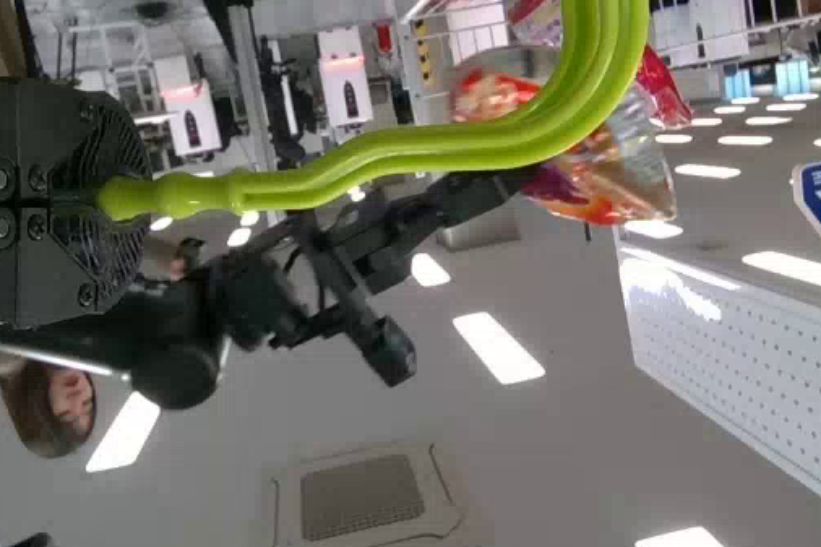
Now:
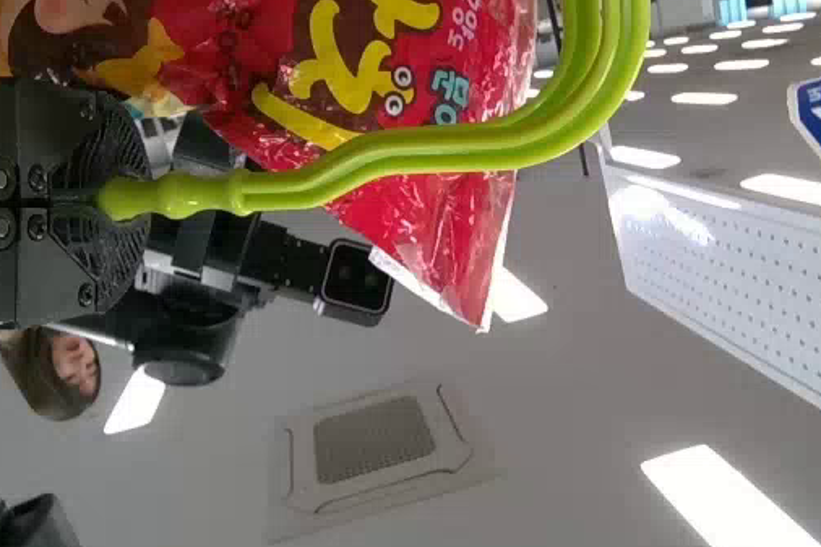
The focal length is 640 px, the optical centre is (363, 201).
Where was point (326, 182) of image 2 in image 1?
moved
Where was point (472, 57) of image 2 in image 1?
moved
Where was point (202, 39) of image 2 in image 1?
moved
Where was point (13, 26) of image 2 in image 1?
moved
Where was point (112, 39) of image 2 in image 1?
moved
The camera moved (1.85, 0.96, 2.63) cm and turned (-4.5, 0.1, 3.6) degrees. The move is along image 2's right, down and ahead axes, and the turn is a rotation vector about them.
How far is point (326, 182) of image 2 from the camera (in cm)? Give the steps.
In image 1: it moved, so can't triangulate
Estimated depth ≈ 13.8 cm
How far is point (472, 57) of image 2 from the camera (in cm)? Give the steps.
In image 1: it moved, so can't triangulate
Estimated depth ≈ 20.0 cm
